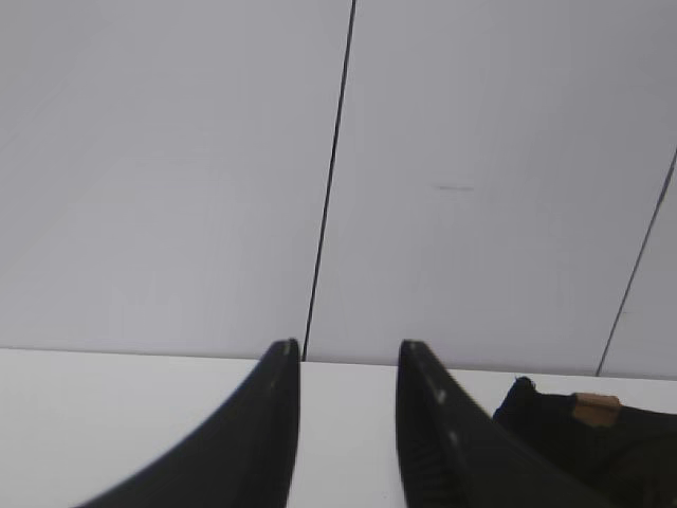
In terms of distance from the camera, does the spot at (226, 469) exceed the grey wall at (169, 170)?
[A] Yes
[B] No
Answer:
B
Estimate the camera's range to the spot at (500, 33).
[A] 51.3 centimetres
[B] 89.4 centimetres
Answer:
A
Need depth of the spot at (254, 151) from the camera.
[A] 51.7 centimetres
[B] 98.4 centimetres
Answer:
A
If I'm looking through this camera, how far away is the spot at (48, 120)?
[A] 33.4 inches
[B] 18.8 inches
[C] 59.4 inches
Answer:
B
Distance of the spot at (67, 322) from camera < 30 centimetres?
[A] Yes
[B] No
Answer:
B
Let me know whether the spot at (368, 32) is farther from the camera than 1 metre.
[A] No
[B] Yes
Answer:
A
